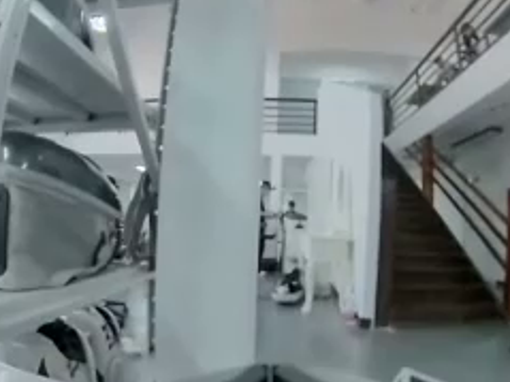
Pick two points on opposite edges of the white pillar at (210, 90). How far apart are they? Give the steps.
Physical span: about 20.3 cm
Endpoints: (170, 89), (262, 92)
Span in pixels = sqrt((262 - 170)^2 + (92 - 89)^2) = 92 px
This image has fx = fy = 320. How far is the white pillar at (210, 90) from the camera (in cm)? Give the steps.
Depth = focal length * physical span / span in pixels = 320 * 20.3 / 92 = 70.6 cm
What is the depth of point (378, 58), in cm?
616.8
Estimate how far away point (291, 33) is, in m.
6.168
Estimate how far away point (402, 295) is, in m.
2.865
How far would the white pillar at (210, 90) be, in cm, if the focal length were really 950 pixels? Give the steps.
Depth = focal length * physical span / span in pixels = 950 * 20.3 / 92 = 209.6 cm
